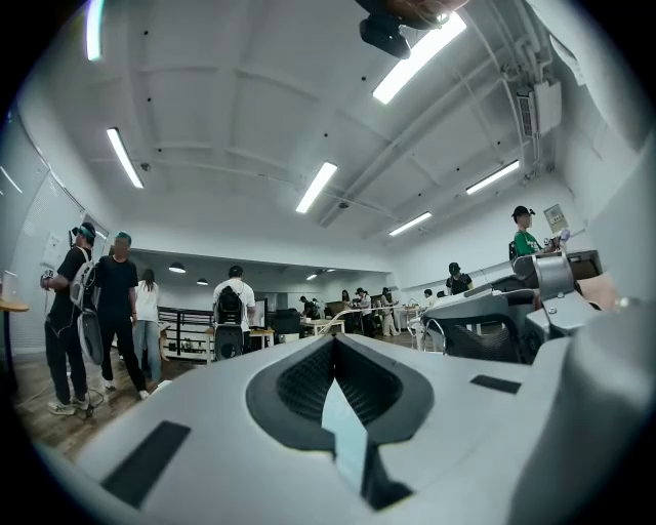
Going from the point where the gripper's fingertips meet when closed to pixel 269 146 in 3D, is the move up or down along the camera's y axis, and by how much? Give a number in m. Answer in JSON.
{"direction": "up", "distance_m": 2.006}

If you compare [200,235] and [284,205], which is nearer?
[200,235]

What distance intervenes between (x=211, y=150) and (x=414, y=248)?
563.4 centimetres

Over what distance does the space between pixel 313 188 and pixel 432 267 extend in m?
3.92

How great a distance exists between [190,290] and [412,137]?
6.90 meters

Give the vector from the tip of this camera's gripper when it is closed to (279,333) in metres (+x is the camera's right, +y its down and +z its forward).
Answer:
(-0.922, 1.269, 2.448)

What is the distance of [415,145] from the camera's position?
2.03 meters

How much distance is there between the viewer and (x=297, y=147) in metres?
2.29

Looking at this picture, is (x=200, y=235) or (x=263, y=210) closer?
(x=200, y=235)

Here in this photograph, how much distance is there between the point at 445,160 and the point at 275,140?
10.753ft

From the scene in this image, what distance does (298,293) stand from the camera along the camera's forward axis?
5.66 m

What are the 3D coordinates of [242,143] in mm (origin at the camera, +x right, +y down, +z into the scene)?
(-1481, -1982, 2037)

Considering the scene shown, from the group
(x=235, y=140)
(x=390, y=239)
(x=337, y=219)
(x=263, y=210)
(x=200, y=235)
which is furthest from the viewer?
(x=390, y=239)

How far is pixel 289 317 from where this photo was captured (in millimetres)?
2809

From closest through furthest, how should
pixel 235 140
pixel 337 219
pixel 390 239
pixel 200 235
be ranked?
pixel 235 140 < pixel 200 235 < pixel 337 219 < pixel 390 239

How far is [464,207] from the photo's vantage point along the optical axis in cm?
321.9

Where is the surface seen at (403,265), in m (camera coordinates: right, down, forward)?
(2.388, 0.157, 4.792)

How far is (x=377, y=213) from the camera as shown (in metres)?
4.03

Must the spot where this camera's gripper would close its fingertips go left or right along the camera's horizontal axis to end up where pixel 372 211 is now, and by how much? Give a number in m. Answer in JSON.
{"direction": "right", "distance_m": 1.114}

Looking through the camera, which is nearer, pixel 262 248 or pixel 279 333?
pixel 279 333

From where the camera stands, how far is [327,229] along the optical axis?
4.26 m

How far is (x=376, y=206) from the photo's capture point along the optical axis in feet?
12.33

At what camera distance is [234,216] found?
3095mm

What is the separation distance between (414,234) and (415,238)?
146 millimetres

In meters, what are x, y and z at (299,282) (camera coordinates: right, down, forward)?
(-1.160, 0.848, 5.805)

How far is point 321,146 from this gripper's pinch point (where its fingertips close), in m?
2.99

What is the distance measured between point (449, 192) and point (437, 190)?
0.31 meters
